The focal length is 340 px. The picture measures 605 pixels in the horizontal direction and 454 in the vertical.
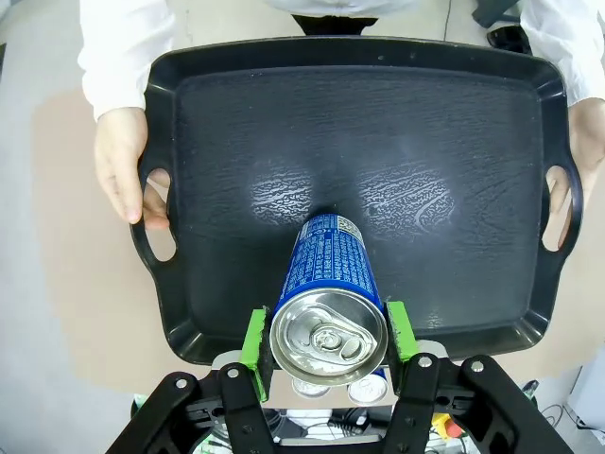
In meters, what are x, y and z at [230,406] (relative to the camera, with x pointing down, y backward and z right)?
(0.056, -0.097, -0.023)

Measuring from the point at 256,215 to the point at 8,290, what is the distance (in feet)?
7.478

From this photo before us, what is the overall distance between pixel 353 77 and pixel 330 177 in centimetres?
10.0

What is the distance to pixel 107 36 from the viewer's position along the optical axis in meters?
0.249

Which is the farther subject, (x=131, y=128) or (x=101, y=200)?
(x=101, y=200)

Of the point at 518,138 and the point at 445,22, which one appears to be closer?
the point at 518,138

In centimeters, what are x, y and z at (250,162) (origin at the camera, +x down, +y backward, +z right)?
(-6.5, -32.4, -4.9)

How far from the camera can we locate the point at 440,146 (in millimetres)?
308

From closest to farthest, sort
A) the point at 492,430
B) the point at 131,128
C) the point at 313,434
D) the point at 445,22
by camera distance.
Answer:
the point at 492,430 → the point at 131,128 → the point at 313,434 → the point at 445,22

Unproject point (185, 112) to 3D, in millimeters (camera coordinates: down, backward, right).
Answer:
(-118, -318, -117)

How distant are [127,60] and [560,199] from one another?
0.463m

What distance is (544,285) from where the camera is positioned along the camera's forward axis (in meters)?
0.312

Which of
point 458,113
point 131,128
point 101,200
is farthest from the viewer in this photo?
point 101,200

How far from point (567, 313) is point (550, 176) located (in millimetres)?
380

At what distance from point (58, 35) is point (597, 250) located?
229.2 centimetres

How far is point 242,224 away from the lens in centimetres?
33.7

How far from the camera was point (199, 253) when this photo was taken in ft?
1.134

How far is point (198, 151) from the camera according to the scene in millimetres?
325

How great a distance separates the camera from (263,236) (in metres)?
0.337

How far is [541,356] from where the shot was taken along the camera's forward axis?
524mm

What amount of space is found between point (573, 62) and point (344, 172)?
27.8 cm

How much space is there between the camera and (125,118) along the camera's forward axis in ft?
0.904
